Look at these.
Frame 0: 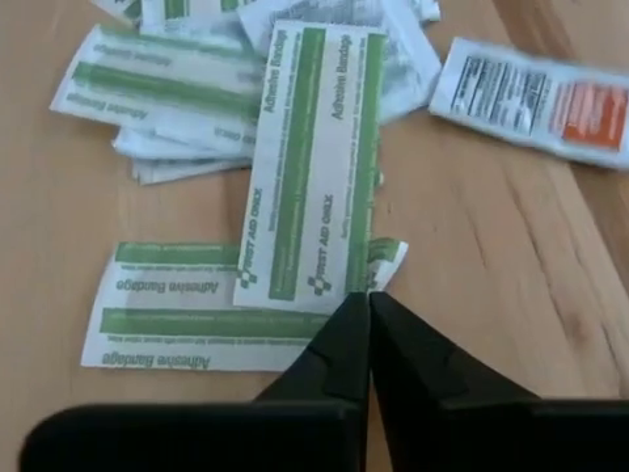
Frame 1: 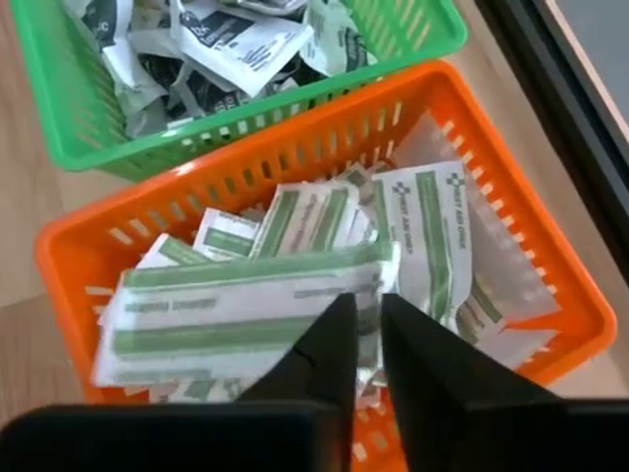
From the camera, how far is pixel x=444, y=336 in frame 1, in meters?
approx. 0.08 m
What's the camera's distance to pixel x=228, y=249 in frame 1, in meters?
approx. 0.14 m
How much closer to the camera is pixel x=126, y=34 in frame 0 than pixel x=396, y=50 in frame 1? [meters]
0.07 m
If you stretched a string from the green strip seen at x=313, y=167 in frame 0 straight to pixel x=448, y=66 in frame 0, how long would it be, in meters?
approx. 0.05 m
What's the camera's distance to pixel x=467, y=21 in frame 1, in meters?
approx. 0.22 m
